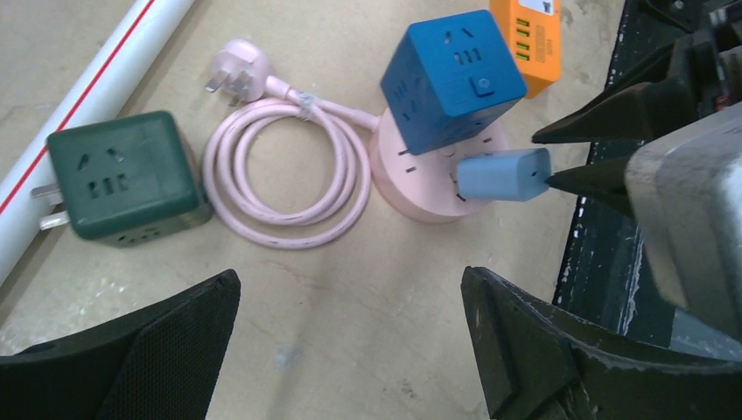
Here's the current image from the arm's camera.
**Question:** Reading the photo as a north-up map, which of the light blue plug at (503, 175) or the blue cube socket at (451, 80) would you reach first when walking in from its southern edge?
**Answer:** The light blue plug.

**Question:** Zoomed in at the top of this image and scrolling down, which of the blue cube socket at (451, 80) or the light blue plug at (503, 175) comes into view first?
**Answer:** The blue cube socket.

**Question:** Does the right side of the frame lie nearer to the light blue plug at (503, 175) than the left side does?
**Answer:** Yes.

